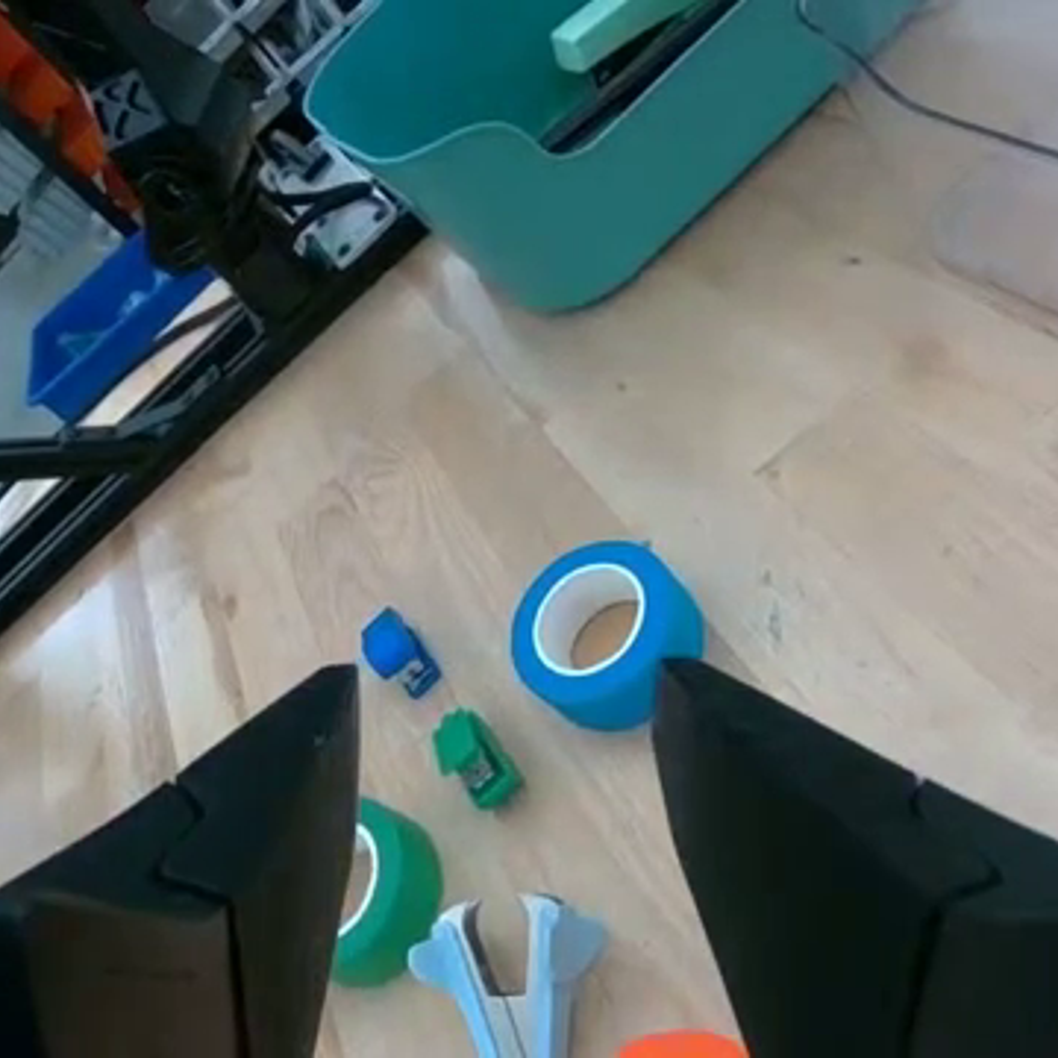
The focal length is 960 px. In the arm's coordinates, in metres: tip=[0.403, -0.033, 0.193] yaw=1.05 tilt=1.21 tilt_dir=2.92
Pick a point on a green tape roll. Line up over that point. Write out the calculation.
Green tape roll: pixel (386, 927)
Spot straight below the gripper: below the image
Error right in the image: about -0.153 m
Error up in the image: about 0.058 m
Image right, in the arm's axes = (cos(yaw), sin(yaw)) = (cos(1.05), sin(1.05)) = (0.498, 0.867)
Image up, in the arm's axes = (-sin(yaw), cos(yaw)) = (-0.867, 0.498)
Move = error right * image right + error up * image up = -0.153 * (0.498, 0.867) + 0.058 * (-0.867, 0.498) = (-0.126, -0.104) m
Goal = tip + move = (0.403, -0.033) + (-0.126, -0.104) = (0.277, -0.137) m
Length of the move = sqrt((-0.126)^2 + (-0.104)^2) = 0.163 m
Lined up before the move (within 0.02 m)? 0.163 >= 0.02, so no
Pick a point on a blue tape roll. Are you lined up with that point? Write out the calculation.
Blue tape roll: pixel (606, 574)
Spot straight below the gripper: below the image
Error right in the image: about -0.054 m
Error up in the image: about 0.157 m
Image right, in the arm's axes = (cos(yaw), sin(yaw)) = (cos(1.05), sin(1.05)) = (0.498, 0.867)
Image up, in the arm's axes = (-sin(yaw), cos(yaw)) = (-0.867, 0.498)
Move = error right * image right + error up * image up = -0.054 * (0.498, 0.867) + 0.157 * (-0.867, 0.498) = (-0.163, 0.031) m
Goal = tip + move = (0.403, -0.033) + (-0.163, 0.031) = (0.240, -0.002) m
Length of the move = sqrt((-0.163)^2 + 0.031^2) = 0.166 m
Lined up (within 0.02 m)? 0.166 >= 0.02, so no
